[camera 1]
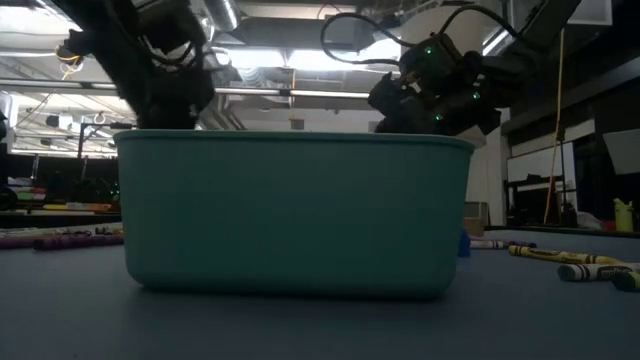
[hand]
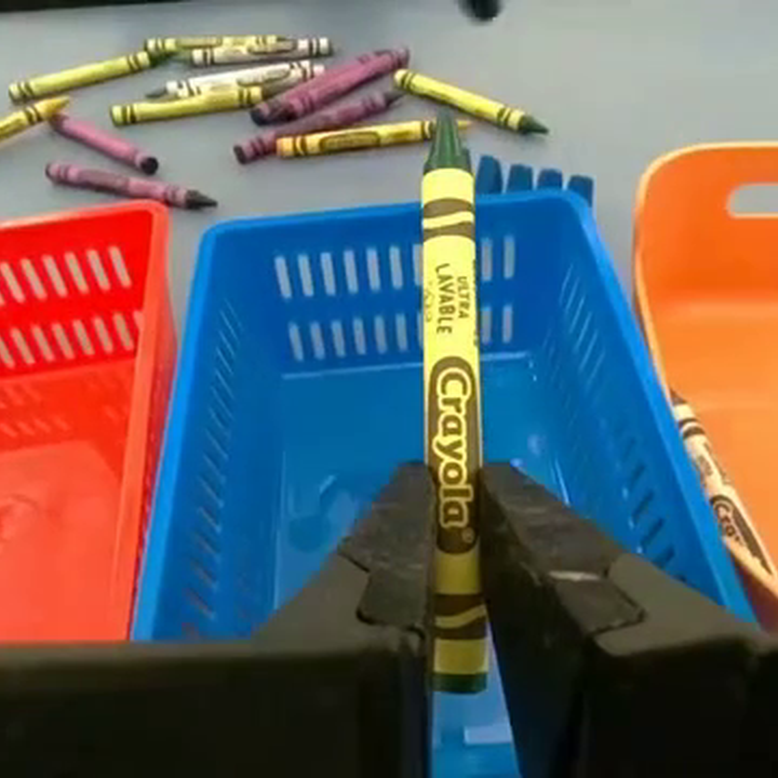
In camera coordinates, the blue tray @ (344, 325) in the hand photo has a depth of 230mm.
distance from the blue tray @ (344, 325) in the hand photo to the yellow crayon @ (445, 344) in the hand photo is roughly 128mm
